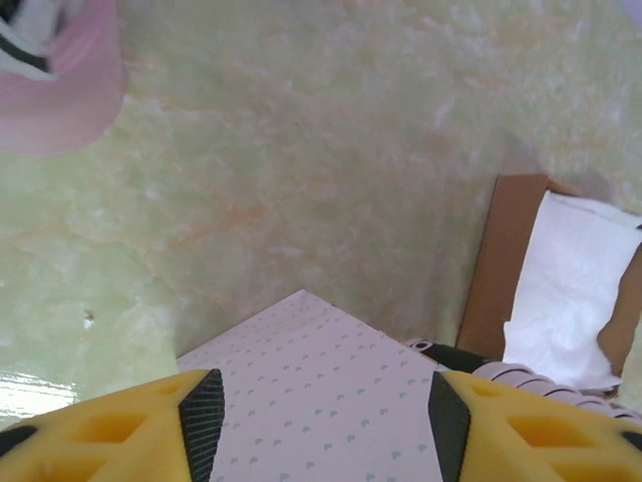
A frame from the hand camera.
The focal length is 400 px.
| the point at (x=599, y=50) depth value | 466mm |
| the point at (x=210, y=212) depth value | 293mm |
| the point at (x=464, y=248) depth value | 402mm |
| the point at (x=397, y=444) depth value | 149mm |
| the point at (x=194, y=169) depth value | 285mm |
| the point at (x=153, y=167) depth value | 274mm |
